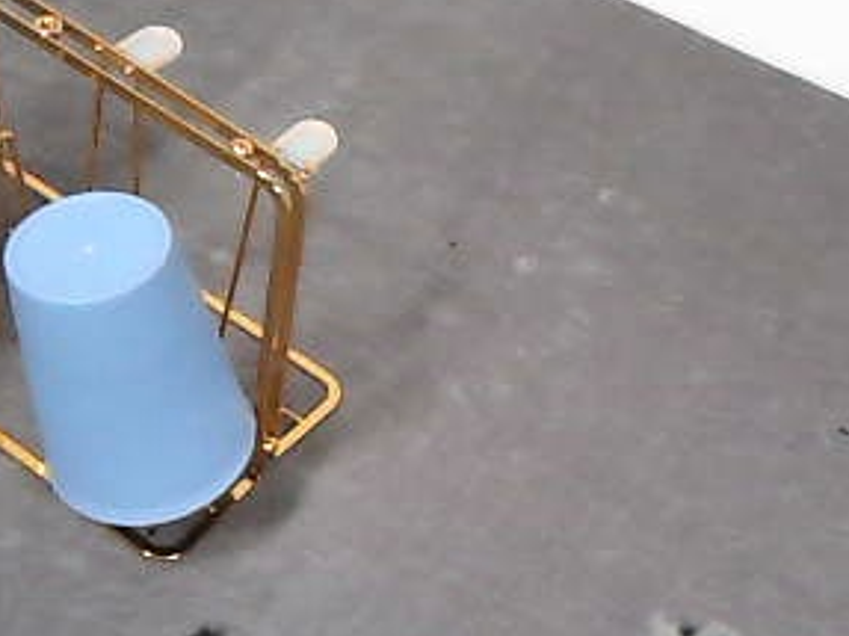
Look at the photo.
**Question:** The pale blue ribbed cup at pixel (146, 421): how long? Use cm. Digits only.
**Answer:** 12.3

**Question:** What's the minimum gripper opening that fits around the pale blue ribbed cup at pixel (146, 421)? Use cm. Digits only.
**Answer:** 6.6

